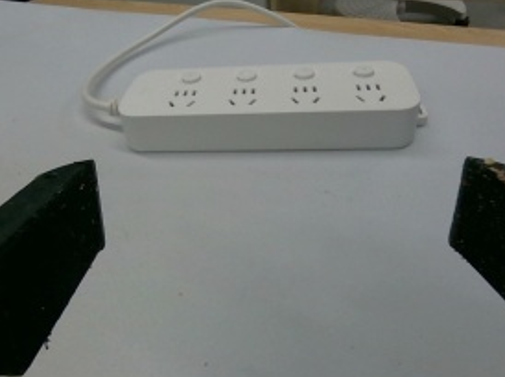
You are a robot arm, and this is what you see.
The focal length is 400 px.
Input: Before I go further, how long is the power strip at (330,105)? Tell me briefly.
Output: Around 200 millimetres, longest side.
